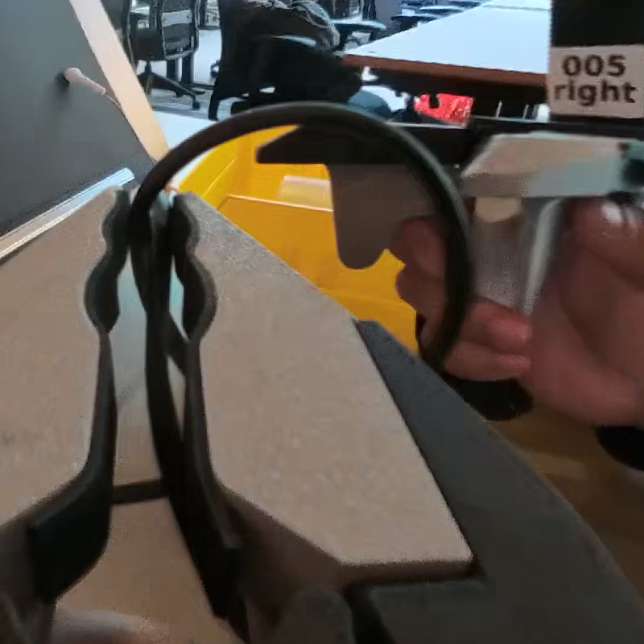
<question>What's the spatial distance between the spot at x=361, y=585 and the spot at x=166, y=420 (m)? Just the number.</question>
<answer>0.075</answer>
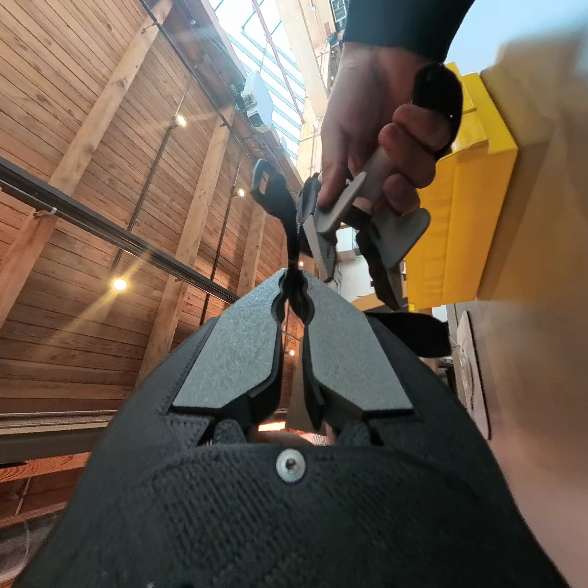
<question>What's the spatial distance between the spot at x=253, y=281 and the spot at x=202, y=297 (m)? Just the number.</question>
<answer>0.880</answer>
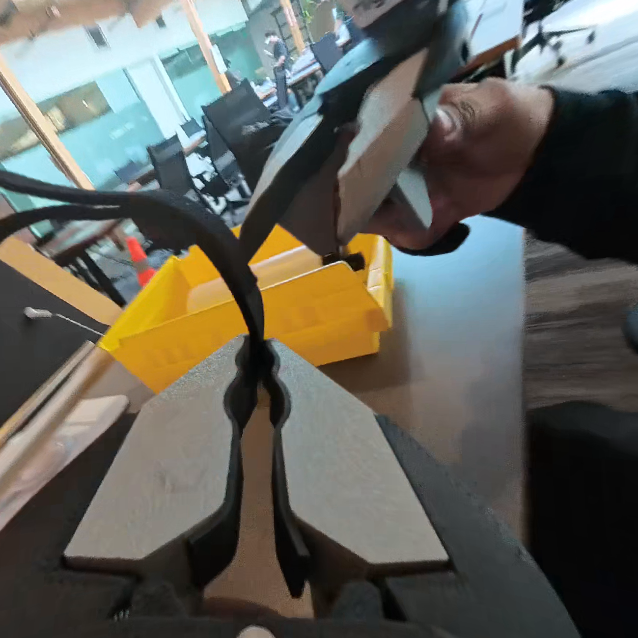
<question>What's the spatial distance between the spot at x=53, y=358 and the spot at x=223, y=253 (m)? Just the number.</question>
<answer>0.372</answer>
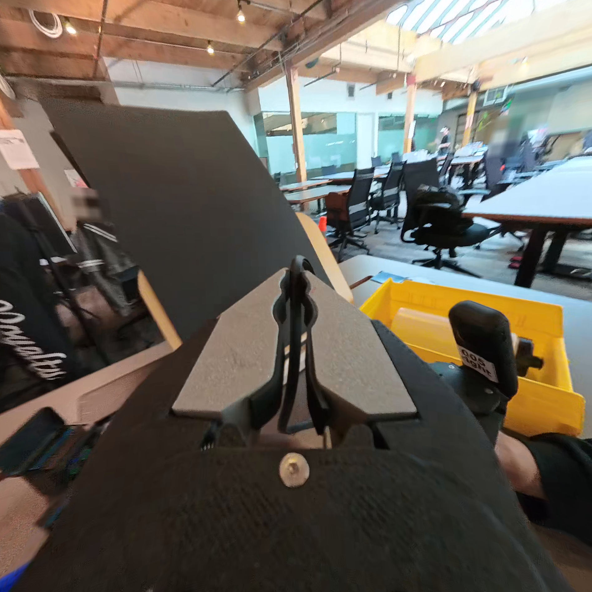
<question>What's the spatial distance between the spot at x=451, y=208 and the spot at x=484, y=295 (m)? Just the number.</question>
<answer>1.724</answer>
